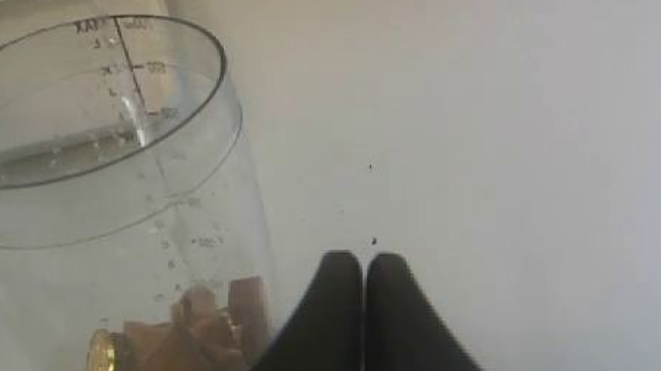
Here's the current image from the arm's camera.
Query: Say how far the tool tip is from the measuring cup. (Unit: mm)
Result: About 107 mm.
